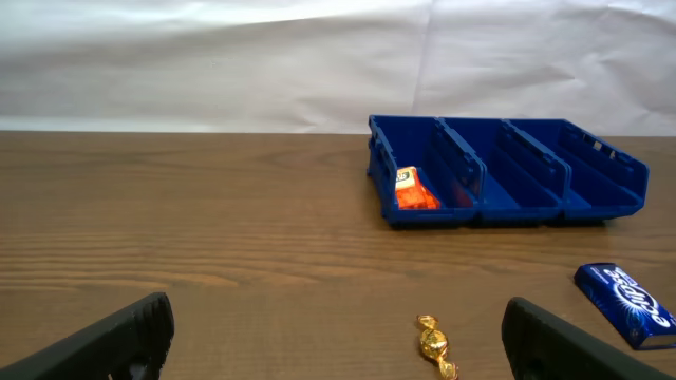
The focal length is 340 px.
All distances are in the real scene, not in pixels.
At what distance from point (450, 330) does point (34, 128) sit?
67.7cm

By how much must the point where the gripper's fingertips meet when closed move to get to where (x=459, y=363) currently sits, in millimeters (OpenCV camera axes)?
(98, 95, 161)

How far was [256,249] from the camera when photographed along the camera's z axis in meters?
0.348

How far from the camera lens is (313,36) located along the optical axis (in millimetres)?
512

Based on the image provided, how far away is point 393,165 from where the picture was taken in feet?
1.168

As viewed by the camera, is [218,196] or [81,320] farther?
[218,196]

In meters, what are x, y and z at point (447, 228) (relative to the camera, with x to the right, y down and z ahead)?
(0.135, 0.044, 0.396)

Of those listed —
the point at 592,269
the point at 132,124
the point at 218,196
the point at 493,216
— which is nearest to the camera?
the point at 592,269

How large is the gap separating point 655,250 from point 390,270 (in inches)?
12.75

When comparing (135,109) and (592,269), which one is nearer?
(592,269)

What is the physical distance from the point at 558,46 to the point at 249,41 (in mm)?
488

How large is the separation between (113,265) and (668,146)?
2.998 feet

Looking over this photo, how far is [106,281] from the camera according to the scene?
0.302 metres

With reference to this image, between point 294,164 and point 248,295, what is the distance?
0.245 m

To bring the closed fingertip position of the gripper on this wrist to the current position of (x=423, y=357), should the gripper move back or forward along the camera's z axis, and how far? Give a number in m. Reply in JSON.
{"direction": "forward", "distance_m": 0.163}

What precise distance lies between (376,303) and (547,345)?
238 millimetres

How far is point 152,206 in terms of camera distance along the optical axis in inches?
15.69

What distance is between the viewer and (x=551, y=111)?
1.971 ft

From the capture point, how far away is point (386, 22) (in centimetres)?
50.8

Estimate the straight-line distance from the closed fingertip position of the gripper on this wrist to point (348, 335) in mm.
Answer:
193

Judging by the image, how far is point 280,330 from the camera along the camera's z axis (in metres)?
0.271

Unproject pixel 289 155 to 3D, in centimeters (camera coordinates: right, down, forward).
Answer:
(-6.2, -5.4, 52.7)

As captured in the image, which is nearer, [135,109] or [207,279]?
[207,279]

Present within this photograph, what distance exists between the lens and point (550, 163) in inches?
15.01

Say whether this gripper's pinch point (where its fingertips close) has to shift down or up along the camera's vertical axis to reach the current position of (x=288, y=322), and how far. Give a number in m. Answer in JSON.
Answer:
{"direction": "down", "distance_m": 0.071}

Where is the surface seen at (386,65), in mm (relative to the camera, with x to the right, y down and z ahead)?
(88, -198, 541)

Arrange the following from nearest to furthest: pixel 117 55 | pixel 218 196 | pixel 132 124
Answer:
pixel 218 196, pixel 117 55, pixel 132 124
